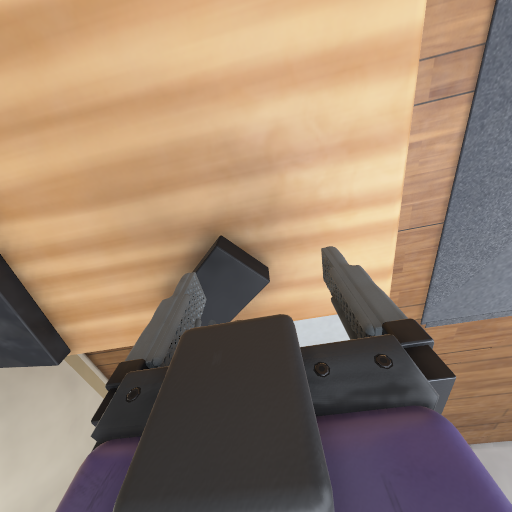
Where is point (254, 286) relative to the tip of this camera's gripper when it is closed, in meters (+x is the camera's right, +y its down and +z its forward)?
(-0.005, 0.016, 0.048)

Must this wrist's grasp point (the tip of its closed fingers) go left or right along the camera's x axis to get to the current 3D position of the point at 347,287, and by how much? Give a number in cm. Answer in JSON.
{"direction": "right", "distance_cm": 4.4}

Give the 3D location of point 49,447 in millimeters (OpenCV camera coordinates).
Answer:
(-1147, 1064, 1131)

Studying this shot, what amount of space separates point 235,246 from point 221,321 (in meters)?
0.09

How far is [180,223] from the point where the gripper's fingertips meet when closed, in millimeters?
103

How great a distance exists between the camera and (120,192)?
0.621ft

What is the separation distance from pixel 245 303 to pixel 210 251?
0.221 feet

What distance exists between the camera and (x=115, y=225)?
0.20 metres

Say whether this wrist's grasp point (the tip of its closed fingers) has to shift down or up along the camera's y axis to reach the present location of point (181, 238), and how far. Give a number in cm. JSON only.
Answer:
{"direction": "up", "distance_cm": 3.3}

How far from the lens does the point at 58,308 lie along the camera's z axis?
255mm

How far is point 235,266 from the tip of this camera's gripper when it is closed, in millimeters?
44

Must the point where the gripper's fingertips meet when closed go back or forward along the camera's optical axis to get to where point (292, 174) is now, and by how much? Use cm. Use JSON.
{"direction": "forward", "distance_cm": 2.5}

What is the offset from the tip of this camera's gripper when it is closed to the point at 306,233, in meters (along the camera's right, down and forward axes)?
(0.049, -0.038, 0.051)

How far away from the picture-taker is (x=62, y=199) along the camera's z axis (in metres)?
0.19

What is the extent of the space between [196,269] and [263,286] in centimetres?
7.0

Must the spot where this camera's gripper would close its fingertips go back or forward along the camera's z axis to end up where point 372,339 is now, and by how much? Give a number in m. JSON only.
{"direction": "back", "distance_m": 0.092}

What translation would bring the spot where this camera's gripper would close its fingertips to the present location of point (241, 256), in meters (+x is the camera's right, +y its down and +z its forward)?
(-0.017, -0.014, 0.044)

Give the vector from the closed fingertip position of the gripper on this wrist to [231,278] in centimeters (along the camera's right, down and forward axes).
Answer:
(-2.7, 0.7, 4.4)

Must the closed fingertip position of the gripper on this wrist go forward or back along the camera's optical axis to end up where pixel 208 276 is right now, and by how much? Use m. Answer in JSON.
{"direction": "forward", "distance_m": 0.042}

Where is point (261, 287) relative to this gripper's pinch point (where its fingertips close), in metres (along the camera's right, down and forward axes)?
(0.002, 0.017, 0.049)
